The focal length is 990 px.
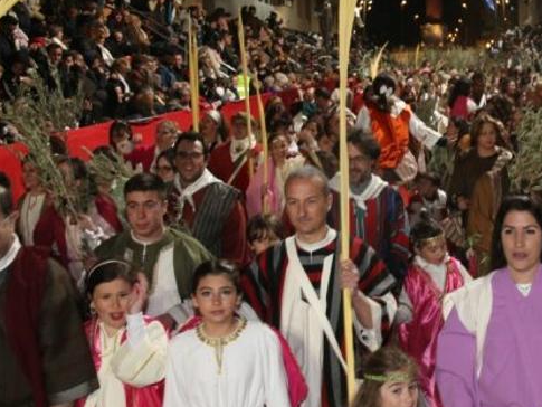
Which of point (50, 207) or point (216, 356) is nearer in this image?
point (216, 356)

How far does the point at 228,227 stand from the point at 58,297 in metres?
2.68

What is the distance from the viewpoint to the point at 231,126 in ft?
33.7

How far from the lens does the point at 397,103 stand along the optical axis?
11228 mm

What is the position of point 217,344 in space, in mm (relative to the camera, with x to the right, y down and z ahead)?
(-221, 607, 4442)

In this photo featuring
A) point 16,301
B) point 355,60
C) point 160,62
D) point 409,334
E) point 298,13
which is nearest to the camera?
point 16,301

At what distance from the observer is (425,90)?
19543mm

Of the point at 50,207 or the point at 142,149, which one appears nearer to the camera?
the point at 50,207

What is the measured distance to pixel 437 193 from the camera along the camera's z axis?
8.59 metres

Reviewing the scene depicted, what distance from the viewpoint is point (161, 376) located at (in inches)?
181

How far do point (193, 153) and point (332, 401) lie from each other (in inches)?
117

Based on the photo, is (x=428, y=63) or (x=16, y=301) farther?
(x=428, y=63)

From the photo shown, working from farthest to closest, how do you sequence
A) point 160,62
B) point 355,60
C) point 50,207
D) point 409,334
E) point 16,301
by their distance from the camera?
1. point 355,60
2. point 160,62
3. point 50,207
4. point 409,334
5. point 16,301

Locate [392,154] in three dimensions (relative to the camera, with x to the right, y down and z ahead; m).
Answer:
(1.32, -0.52, 10.65)

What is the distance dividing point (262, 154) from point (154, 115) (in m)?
5.27

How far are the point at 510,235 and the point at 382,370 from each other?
858 millimetres

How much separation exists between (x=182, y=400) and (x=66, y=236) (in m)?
2.73

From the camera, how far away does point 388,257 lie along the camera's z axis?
5.76 meters

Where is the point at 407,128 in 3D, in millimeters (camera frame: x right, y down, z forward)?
(1582, -873, 11406)

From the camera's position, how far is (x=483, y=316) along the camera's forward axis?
4.39 m

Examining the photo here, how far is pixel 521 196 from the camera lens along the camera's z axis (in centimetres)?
450

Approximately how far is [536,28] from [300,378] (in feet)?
156

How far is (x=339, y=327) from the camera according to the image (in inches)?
201
